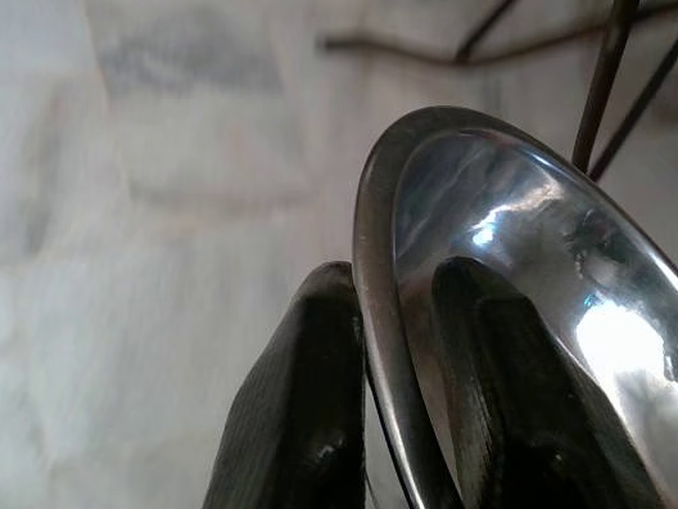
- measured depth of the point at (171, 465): 64.3 cm
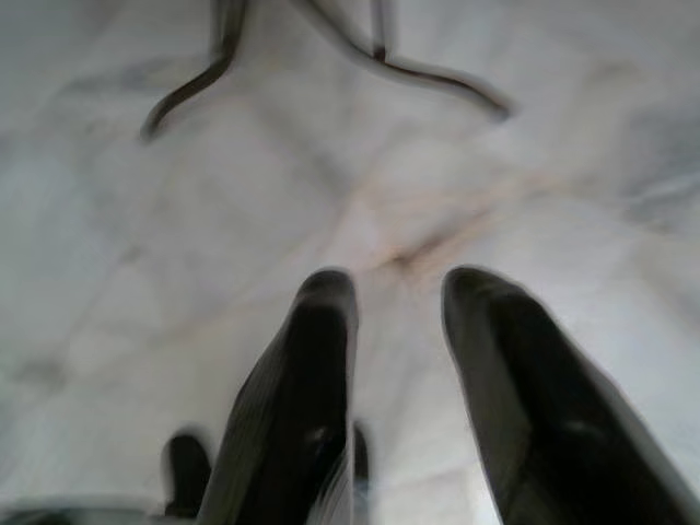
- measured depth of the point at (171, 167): 84.2 cm
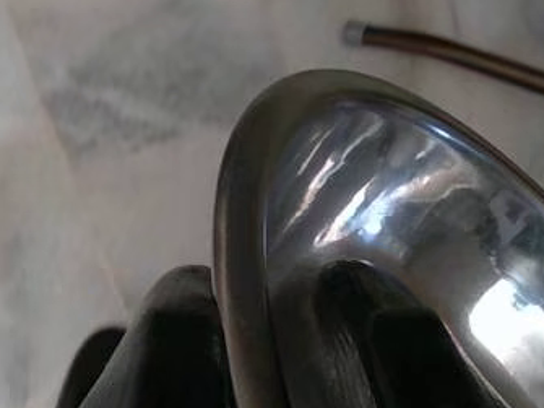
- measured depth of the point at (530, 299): 19.6 cm
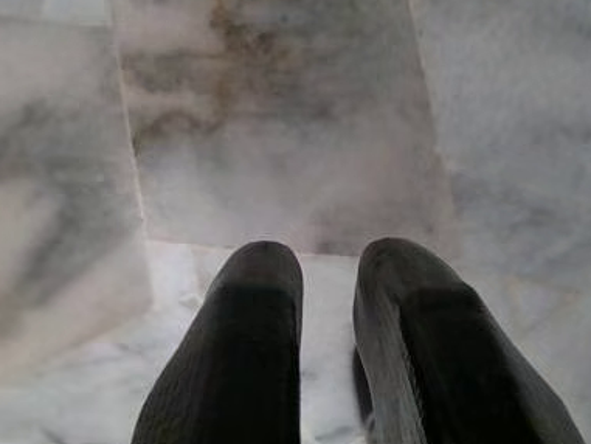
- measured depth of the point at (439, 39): 67.3 cm
